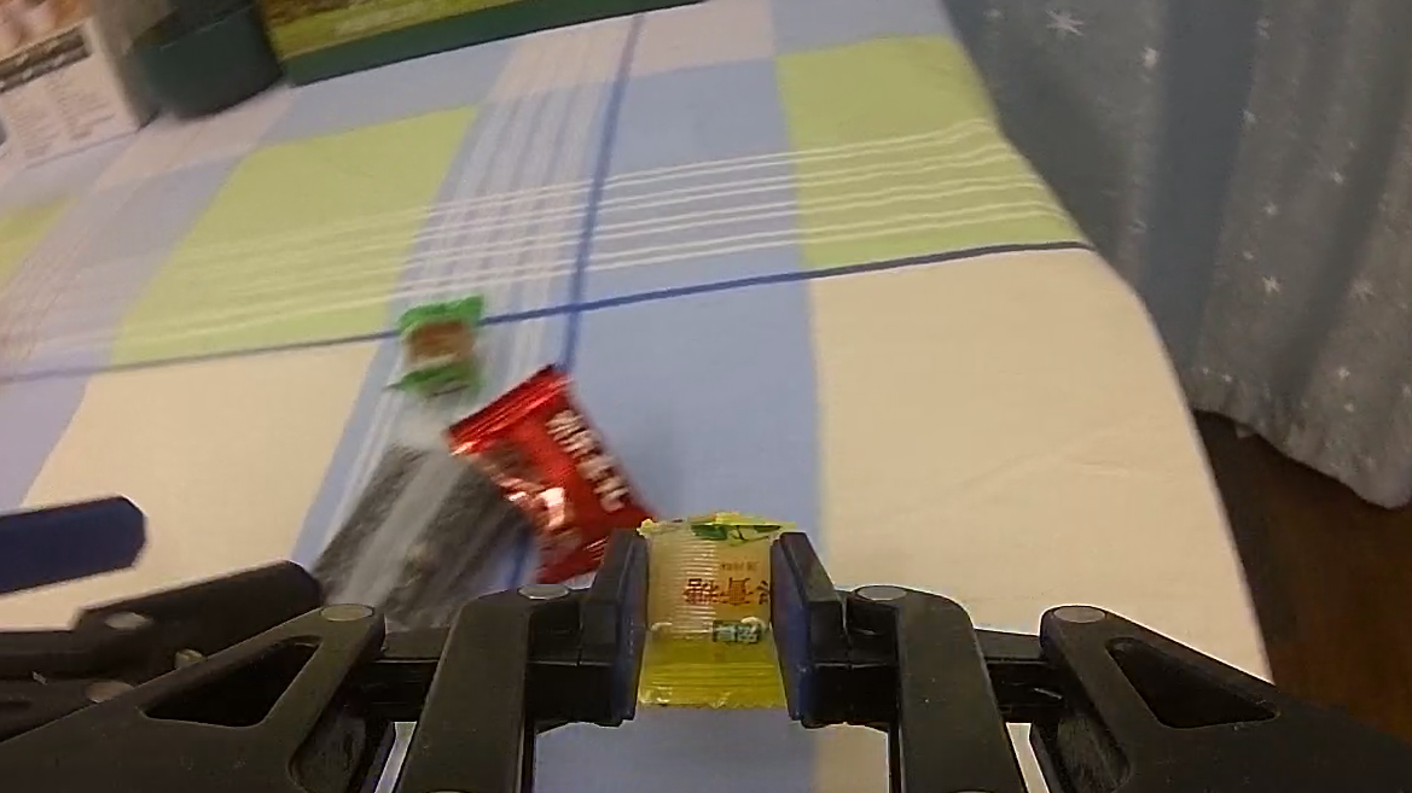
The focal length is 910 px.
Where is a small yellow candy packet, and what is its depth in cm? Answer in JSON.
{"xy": [712, 621], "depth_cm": 12.7}
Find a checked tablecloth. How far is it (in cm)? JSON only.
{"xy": [953, 421], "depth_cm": 22.7}
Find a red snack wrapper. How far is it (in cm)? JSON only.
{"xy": [555, 488], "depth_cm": 21.0}
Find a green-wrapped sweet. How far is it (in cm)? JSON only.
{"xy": [442, 349], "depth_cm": 27.2}
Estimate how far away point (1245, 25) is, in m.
0.706
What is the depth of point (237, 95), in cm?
51.7
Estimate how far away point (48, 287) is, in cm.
38.7
